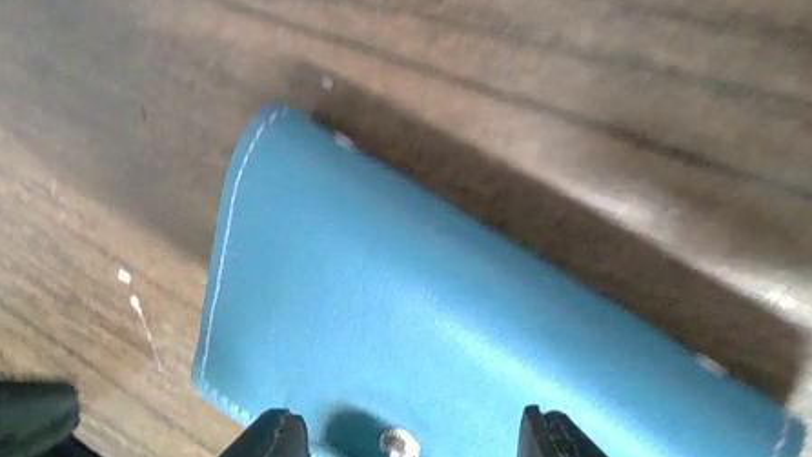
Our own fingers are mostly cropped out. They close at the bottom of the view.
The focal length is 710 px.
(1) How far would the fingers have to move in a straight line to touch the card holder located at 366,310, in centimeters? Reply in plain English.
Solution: Measured from the fingertips, the card holder located at 366,310 is 3.6 cm away.
